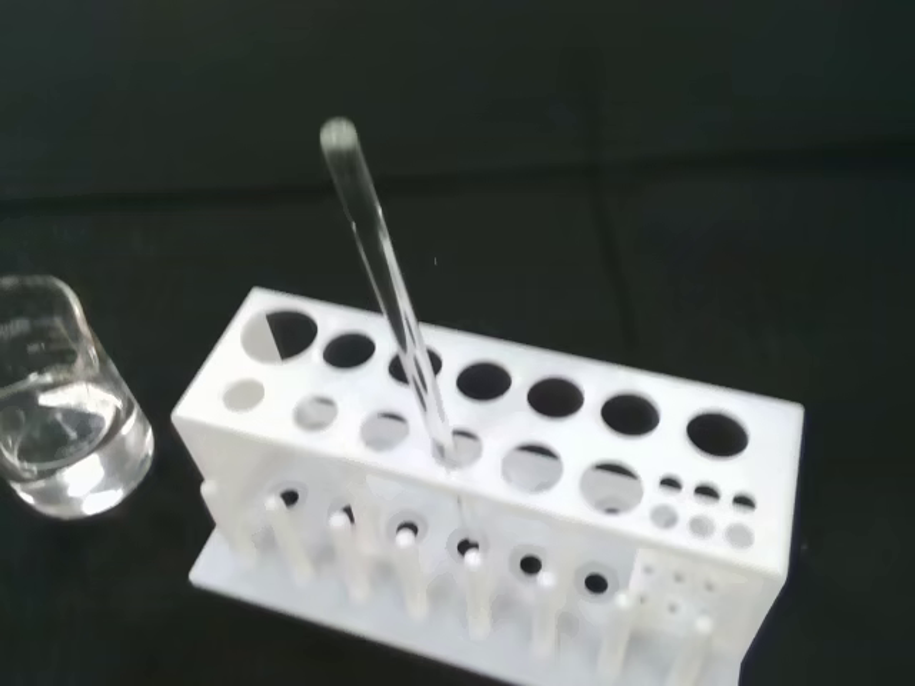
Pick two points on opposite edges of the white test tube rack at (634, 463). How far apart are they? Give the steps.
Real size ≈ 22.5 cm
Edges: (185, 442), (786, 571)
Apparent size = sqrt((786 - 185)^2 + (571 - 442)^2) = 615 px
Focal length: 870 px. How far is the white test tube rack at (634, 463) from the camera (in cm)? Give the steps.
Distance = focal length * real size / apparent size = 870 * 22.5 / 615 = 31.8 cm
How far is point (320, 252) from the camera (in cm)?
51.0
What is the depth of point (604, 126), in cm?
57.2
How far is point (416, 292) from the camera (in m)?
0.487
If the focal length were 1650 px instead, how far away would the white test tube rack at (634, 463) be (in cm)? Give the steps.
Distance = focal length * real size / apparent size = 1650 * 22.5 / 615 = 60.4 cm
